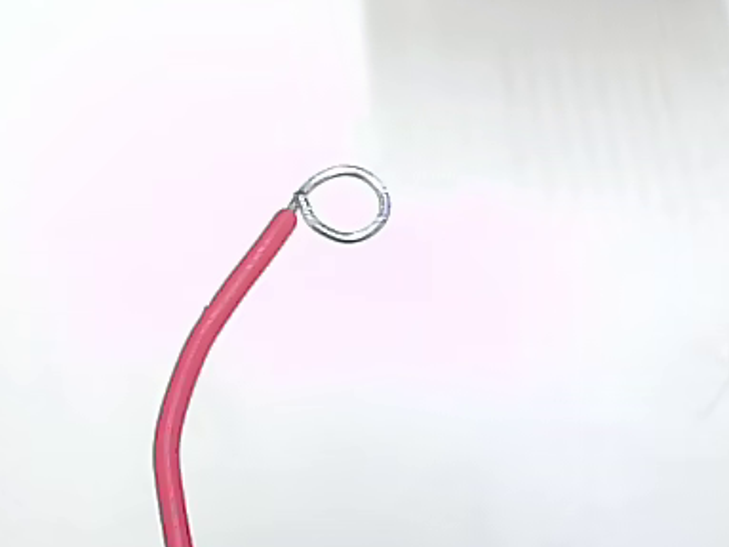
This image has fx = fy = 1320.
Q1. What's the z-distance of the spot at pixel x=90, y=269 from the camera? In centimetres, please.
A1. 27.6 centimetres

Q2. What's the distance to the spot at pixel x=366, y=357 from the camera position? In centimetres, please.
A2. 26.7 centimetres

Q3. What depth would a depth sensor at the camera report for the spot at pixel x=118, y=443? In centimetres, please.
A3. 25.8 centimetres

Q4. How far apart are the spot at pixel x=105, y=458 and the spot at pixel x=366, y=357 in real space, point to point? In centimetres, please.
A4. 5.6 centimetres

Q5. Checking: how far is the spot at pixel x=118, y=246 from my camera right now? In centimetres, please.
A5. 27.8 centimetres

